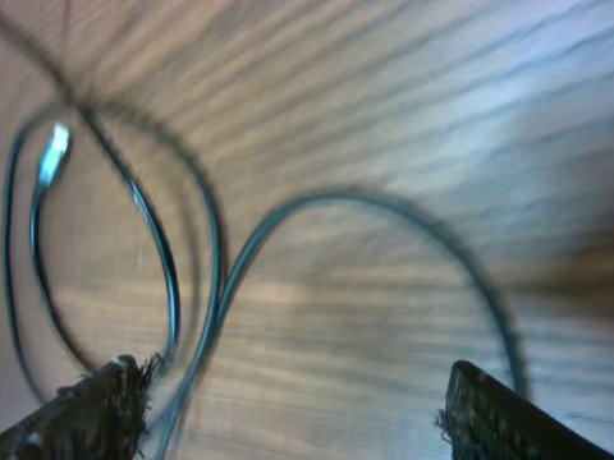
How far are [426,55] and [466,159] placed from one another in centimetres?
3.2

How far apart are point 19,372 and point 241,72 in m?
0.28

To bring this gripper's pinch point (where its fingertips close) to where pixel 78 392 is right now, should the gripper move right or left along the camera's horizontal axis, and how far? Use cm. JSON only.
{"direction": "left", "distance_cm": 3.9}

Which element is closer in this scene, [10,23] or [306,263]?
[306,263]

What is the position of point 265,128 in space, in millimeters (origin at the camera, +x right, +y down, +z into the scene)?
(-15, -37, 151)

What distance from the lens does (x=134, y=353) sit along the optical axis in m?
0.22

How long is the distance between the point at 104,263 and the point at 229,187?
99 millimetres

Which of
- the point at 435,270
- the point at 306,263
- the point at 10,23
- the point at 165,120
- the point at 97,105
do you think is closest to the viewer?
the point at 435,270

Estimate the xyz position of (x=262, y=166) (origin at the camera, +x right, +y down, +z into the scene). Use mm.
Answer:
(-16, -24, 154)

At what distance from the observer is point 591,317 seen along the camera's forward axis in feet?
0.35

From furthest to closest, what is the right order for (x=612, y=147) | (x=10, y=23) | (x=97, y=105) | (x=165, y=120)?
(x=10, y=23) → (x=97, y=105) → (x=165, y=120) → (x=612, y=147)

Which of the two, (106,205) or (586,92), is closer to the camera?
(586,92)

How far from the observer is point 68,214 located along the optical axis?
0.746 feet

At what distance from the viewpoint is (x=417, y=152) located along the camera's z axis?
12.4 cm

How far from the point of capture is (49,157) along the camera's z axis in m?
0.23

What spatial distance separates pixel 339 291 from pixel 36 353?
0.24 m

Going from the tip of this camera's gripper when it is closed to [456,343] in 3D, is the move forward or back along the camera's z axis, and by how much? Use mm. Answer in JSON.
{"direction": "forward", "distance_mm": 33}

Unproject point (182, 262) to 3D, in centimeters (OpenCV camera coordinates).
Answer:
(-5.6, 1.5, 18.5)

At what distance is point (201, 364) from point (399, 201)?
12.1 cm

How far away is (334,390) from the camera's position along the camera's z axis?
154 mm

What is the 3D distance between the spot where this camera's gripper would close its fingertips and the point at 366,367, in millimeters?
57

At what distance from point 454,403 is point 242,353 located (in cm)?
10.5

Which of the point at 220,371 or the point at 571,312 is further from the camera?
the point at 220,371

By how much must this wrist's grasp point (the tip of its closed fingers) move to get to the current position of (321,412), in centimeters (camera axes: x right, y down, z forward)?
(0.7, 3.5, 6.4)

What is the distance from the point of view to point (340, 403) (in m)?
0.15

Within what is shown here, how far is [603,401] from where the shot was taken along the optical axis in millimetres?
110

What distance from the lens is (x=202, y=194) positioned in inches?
6.77
